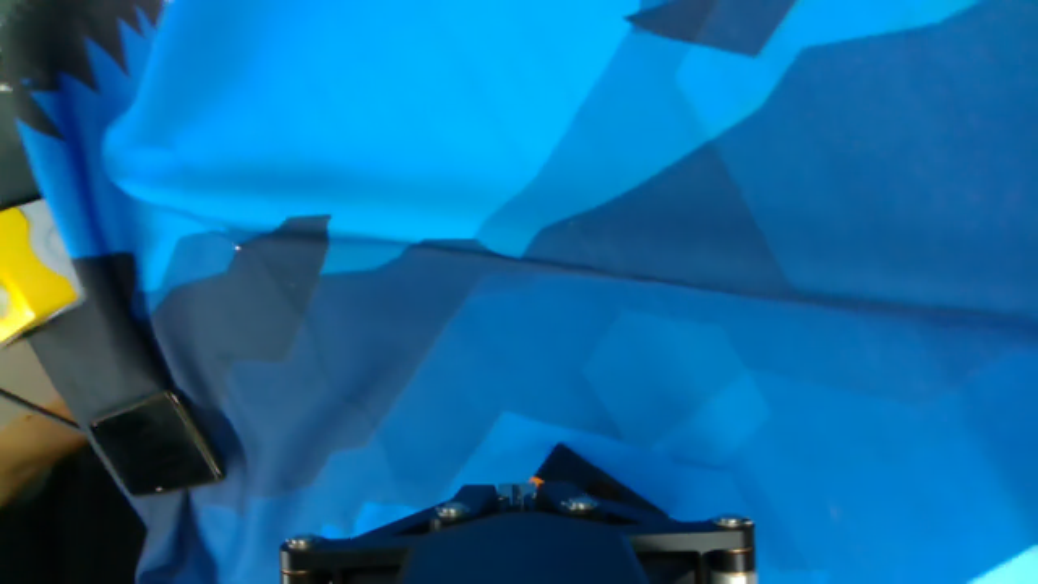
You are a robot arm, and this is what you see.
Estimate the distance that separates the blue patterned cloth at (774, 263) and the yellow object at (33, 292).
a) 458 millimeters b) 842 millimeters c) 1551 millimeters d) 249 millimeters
a
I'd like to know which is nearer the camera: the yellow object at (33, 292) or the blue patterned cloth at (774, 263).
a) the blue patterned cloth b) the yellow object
a
